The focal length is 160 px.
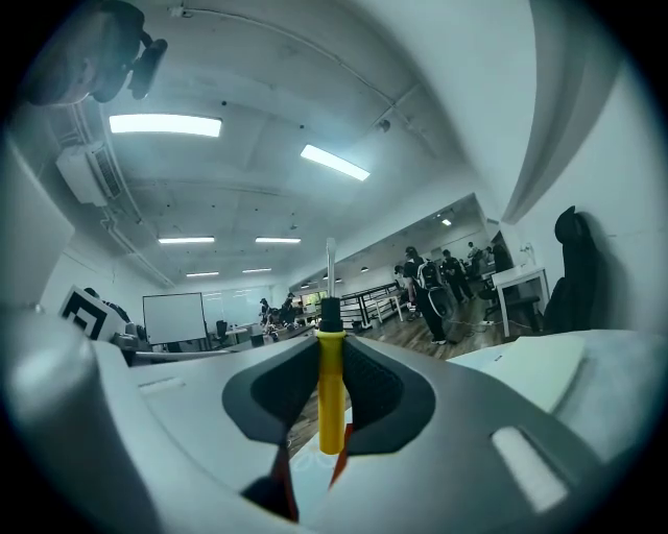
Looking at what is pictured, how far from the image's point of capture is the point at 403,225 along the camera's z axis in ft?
10.724

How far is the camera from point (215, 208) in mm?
2911

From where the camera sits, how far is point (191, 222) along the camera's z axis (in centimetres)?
302.8

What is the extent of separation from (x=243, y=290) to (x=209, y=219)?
280.6 centimetres

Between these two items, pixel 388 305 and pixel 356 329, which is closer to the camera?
pixel 356 329

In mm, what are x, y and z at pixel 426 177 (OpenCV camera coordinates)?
(1862, -1750, 2742)

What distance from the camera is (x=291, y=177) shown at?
2730mm

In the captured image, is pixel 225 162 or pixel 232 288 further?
pixel 232 288

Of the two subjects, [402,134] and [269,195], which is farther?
[269,195]

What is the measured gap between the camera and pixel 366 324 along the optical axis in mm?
4067

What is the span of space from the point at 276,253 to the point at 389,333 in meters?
4.572

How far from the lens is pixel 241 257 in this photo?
5289 millimetres

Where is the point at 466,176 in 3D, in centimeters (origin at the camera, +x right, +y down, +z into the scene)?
(237.6, -157.3, 216.7)

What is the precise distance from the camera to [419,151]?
8.065ft

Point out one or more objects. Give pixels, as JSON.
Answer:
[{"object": "screwdriver", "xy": [328, 386]}]

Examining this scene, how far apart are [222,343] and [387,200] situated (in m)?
7.079

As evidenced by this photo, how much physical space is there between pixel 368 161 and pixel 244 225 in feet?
11.470

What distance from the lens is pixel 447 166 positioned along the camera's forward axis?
2385 mm
